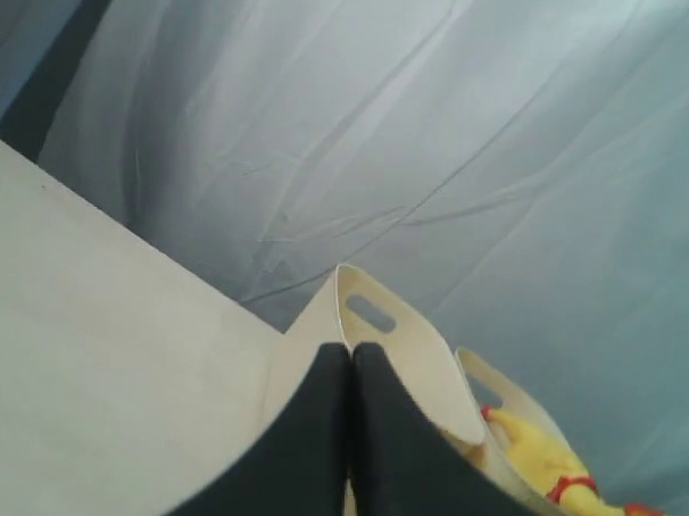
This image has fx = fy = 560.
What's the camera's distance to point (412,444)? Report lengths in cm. 8 centimeters from the camera.
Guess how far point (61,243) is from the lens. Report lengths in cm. 58 centimeters or so.
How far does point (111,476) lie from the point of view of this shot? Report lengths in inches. 16 inches, roughly.
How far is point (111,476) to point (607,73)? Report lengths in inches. Around 30 inches, point to point.
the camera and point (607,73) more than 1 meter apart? No.
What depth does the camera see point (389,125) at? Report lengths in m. I'd say 0.79 meters.
